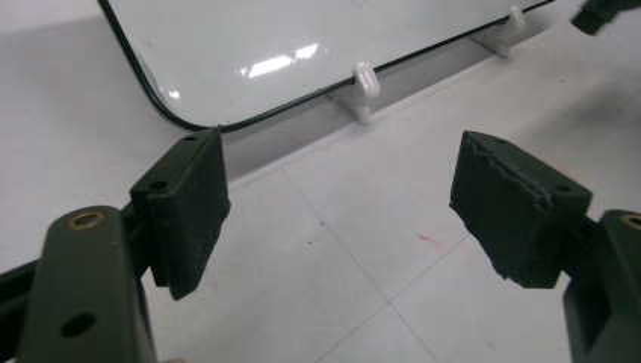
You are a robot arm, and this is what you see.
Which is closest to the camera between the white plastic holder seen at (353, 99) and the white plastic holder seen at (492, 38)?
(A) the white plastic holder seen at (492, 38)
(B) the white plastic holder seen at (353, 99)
(B) the white plastic holder seen at (353, 99)
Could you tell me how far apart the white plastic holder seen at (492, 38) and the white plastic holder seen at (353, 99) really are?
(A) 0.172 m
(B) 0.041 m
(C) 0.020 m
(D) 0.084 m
(A) 0.172 m
